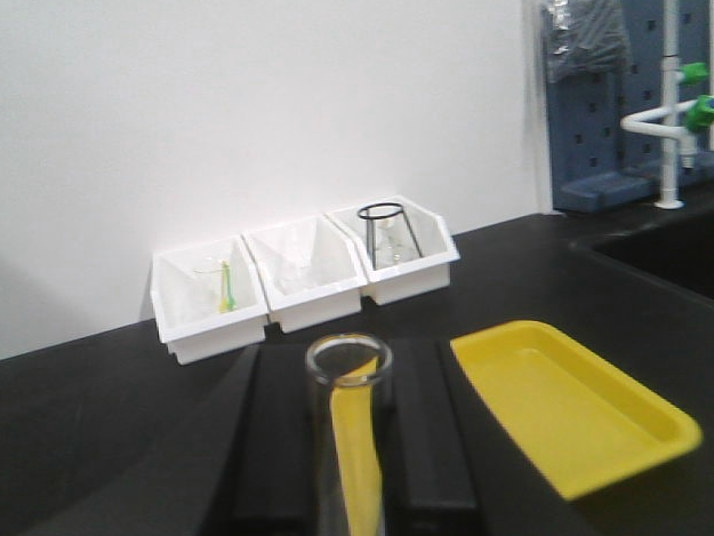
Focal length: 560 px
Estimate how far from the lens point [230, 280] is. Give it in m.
0.927
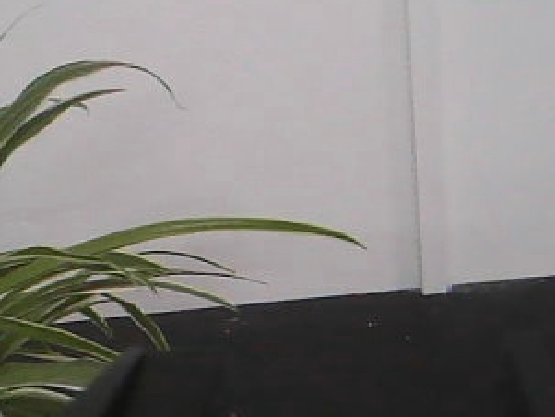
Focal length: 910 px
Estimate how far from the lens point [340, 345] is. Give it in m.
0.794
